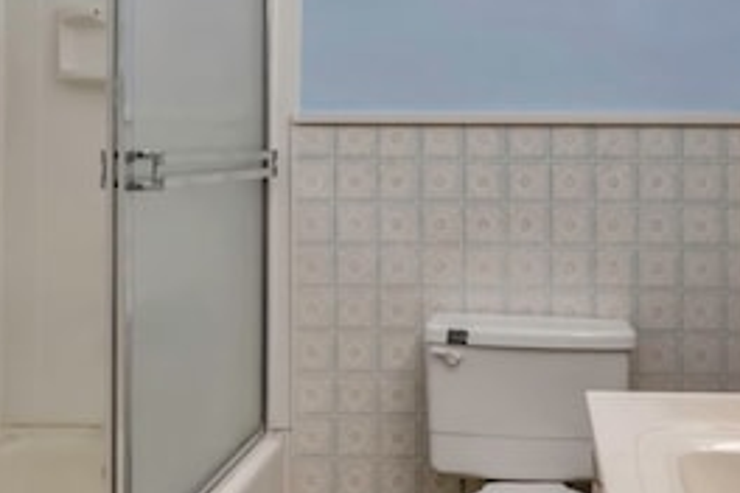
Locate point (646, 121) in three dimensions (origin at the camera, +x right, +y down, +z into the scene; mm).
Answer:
(692, -311, 1820)

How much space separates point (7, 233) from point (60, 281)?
18 cm

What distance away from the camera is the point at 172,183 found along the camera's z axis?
63.6 inches

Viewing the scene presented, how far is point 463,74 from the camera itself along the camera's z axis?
193cm

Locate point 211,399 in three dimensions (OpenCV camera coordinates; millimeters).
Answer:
(-331, 331, 1848)

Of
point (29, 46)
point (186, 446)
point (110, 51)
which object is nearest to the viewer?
point (110, 51)

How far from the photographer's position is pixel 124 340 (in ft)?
4.95

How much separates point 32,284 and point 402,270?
37.2 inches

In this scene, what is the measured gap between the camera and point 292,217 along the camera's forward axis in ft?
6.68

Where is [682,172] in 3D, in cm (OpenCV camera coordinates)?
(78, -18, 182)

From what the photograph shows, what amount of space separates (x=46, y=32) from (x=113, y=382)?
3.38 feet

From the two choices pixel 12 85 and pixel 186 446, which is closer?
pixel 186 446

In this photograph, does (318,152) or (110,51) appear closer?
(110,51)

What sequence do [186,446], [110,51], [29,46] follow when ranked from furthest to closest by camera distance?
[29,46]
[186,446]
[110,51]

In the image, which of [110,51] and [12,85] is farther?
[12,85]

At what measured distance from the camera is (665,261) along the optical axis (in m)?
1.85

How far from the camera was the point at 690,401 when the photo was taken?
3.41ft

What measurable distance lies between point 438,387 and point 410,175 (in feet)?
1.73

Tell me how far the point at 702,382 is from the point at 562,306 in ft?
1.31

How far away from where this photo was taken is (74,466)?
6.90ft

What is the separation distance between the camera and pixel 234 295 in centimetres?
194

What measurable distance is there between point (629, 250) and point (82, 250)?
1.38 meters

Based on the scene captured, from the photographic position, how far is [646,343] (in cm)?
187
